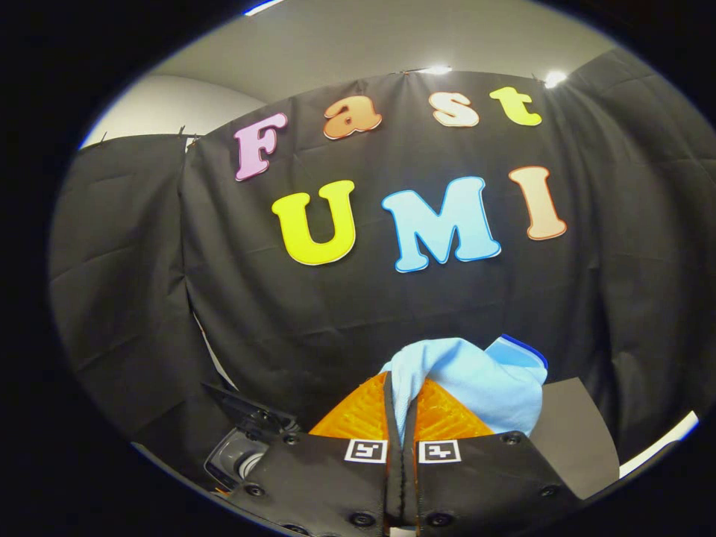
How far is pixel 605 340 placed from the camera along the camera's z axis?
47.4 centimetres

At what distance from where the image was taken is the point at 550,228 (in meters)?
0.60

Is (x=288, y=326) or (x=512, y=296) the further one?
(x=288, y=326)

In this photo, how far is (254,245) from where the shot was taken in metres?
0.85

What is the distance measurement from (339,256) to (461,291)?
16.97 inches

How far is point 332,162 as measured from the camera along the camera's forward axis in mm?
781

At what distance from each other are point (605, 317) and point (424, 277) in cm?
72.3

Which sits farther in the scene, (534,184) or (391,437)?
(534,184)

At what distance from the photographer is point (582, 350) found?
0.59 m

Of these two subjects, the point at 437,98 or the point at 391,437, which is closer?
the point at 391,437

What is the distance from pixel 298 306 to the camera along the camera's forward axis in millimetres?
866

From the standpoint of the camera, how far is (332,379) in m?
0.87

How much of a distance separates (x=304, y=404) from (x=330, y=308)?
1.798 ft

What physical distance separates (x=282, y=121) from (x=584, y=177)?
3.934 ft

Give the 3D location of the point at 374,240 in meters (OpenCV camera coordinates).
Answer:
(0.054, -0.107, 0.797)

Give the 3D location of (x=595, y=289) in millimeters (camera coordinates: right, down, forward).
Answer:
(845, 87, 541)

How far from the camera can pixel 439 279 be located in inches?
29.35

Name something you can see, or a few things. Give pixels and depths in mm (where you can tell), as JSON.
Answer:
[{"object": "light blue cloth", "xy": [479, 377]}, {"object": "dark flat panel", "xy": [576, 441]}, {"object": "washing machine", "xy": [244, 447]}, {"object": "black cloth wall", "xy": [296, 312], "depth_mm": 869}]
